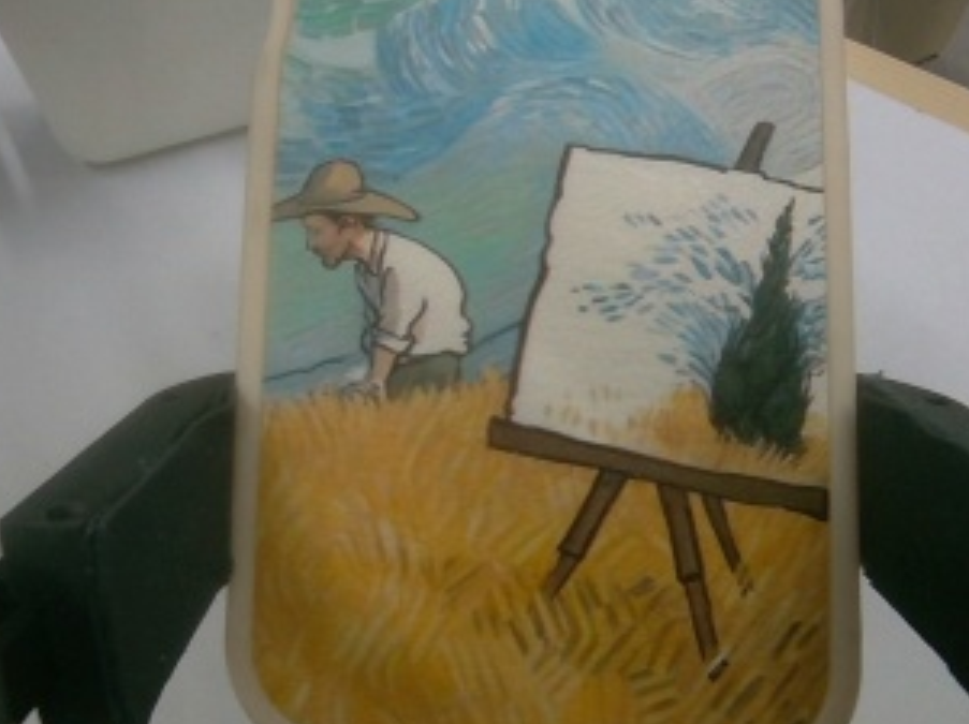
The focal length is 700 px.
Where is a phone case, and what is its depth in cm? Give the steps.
Position in the image: (548, 558)
Edge pixels: (243, 355), (851, 355)
Apparent size = 851 - 243 = 608 px
Actual size ≈ 6.9 cm
Depth = focal length * actual size / apparent size = 700 * 6.9 / 608 = 7.9 cm
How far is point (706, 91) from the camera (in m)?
0.081
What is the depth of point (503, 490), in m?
0.076
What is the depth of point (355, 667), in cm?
7.8
